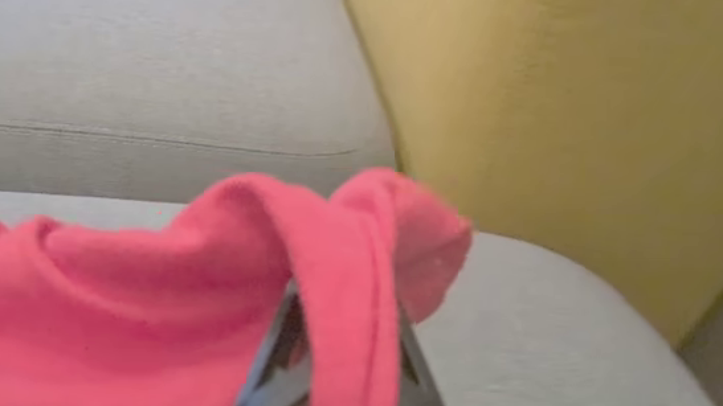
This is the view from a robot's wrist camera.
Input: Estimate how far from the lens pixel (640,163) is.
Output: 49.3 cm from the camera.
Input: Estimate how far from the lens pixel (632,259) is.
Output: 55.3 cm from the camera.
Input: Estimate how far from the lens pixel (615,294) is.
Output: 41.0 cm from the camera.
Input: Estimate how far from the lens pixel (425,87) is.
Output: 55.7 cm from the camera.
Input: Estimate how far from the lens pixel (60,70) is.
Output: 47.7 cm from the camera.
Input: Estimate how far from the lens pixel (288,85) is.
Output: 54.5 cm from the camera.
